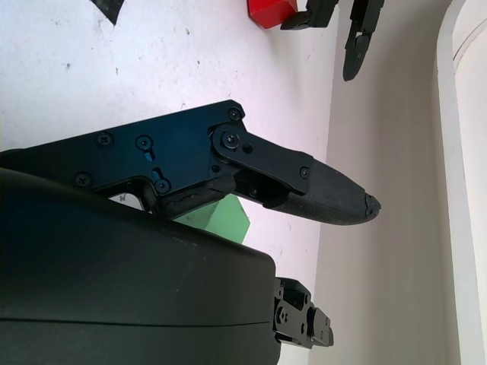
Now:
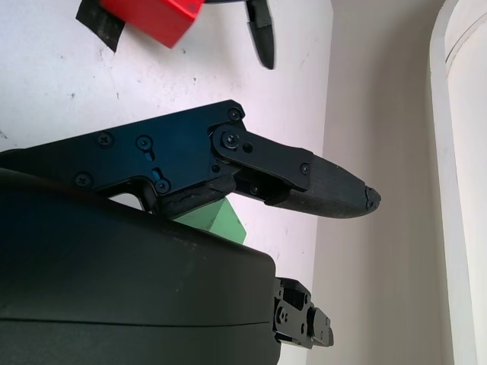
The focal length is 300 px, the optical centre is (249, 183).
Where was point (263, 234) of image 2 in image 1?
[265, 229]
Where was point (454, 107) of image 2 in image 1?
[461, 106]
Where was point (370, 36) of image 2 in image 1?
[376, 34]
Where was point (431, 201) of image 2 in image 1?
[437, 201]
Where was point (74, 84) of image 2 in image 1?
[70, 54]
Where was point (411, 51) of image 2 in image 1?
[417, 49]
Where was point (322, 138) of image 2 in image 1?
[326, 136]
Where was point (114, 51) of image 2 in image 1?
[114, 23]
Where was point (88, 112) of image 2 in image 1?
[85, 86]
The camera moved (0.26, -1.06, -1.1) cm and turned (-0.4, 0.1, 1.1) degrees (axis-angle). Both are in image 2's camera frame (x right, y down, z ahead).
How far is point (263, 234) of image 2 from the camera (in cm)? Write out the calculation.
In image 1: (265, 229)
Lens distortion: small
Corrected for the turn = (265, 229) rotated by (0.4, -0.1, -1.1) degrees = (265, 227)
Shift in y = 227 - 234 = -7 px, too small to triangulate
Depth ≈ 37.5 cm
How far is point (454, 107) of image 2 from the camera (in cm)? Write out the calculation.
In image 1: (461, 106)
Lens distortion: small
Corrected for the turn = (461, 106) rotated by (0.4, -0.1, -1.1) degrees = (459, 100)
Shift in y = 100 - 107 = -7 px, too small to triangulate
Depth ≈ 62.1 cm
